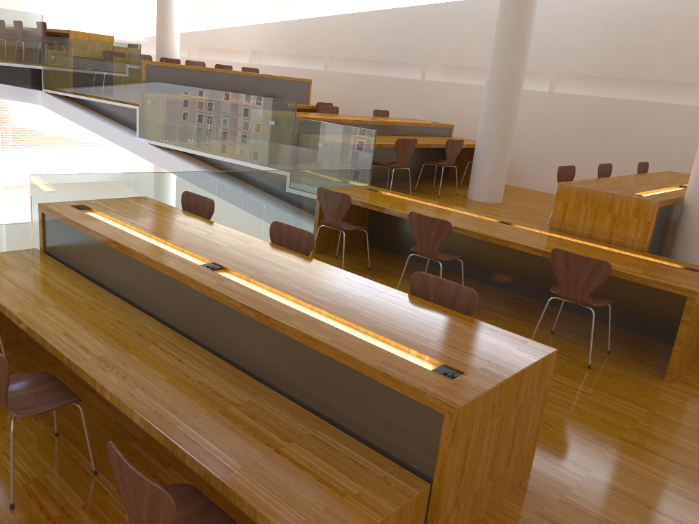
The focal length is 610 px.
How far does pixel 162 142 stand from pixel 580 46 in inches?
225

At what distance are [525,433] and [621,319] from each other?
2546 millimetres

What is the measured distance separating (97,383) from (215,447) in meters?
0.67

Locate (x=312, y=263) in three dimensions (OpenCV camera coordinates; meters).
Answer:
(-0.20, 0.01, 3.28)

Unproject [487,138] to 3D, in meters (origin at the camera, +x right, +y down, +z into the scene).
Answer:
(1.62, -1.45, 7.11)

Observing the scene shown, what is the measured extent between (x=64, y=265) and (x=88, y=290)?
48 centimetres

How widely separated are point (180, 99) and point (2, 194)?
6554 mm

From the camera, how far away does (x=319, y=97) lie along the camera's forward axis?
11.4m

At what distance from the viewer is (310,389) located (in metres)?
2.40

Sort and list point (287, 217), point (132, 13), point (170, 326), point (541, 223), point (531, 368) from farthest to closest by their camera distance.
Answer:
point (132, 13) > point (541, 223) > point (287, 217) > point (170, 326) > point (531, 368)

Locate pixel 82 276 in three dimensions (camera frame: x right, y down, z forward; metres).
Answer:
(-1.58, 0.09, 3.58)

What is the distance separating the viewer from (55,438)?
120 inches

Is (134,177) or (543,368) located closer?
(543,368)

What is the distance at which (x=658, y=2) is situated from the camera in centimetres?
741

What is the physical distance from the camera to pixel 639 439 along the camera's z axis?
120 inches

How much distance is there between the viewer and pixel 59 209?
379 centimetres

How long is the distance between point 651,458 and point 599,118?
6203 mm

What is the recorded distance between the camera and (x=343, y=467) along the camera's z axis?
2071mm

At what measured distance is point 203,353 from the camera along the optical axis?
9.16 feet

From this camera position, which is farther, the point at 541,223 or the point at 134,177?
the point at 541,223

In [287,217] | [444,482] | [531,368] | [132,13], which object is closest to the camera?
[444,482]

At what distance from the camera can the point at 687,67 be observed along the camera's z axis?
24.0 ft
